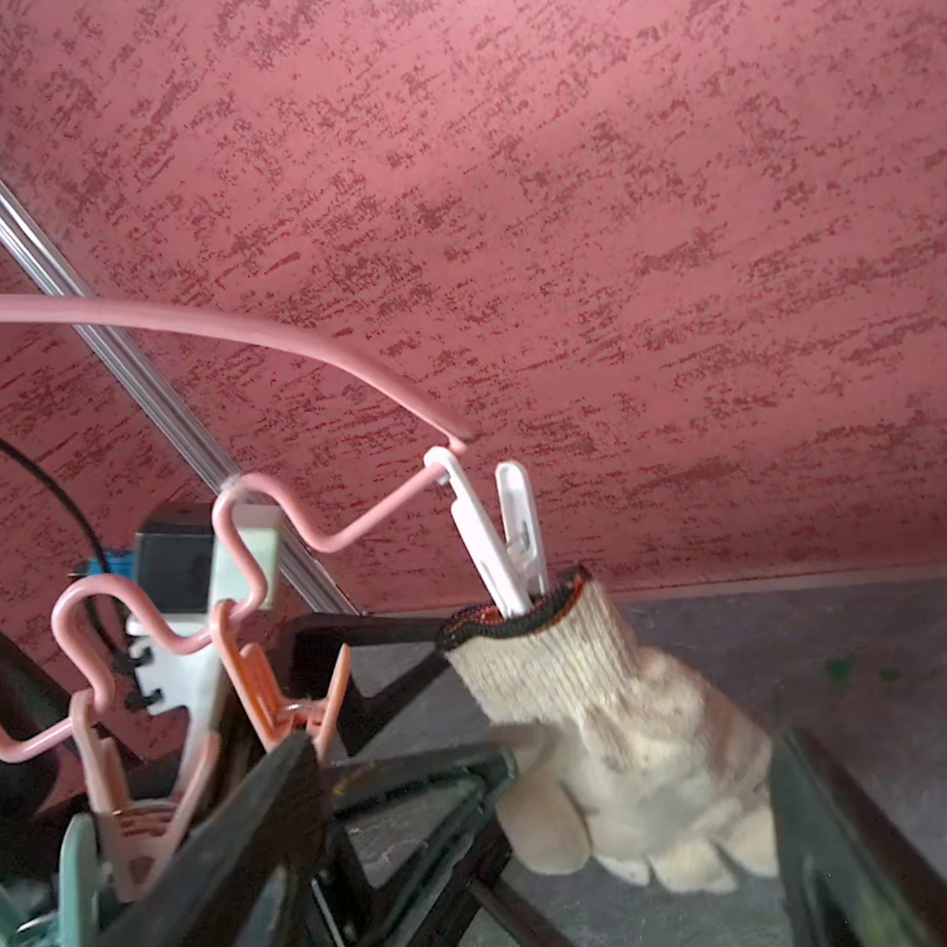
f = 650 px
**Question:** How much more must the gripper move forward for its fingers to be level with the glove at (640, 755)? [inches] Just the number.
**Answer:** 3.6

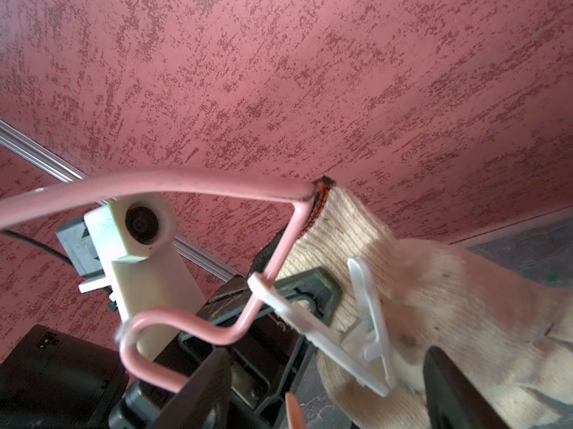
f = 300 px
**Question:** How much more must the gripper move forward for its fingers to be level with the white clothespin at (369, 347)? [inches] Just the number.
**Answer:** 1.2

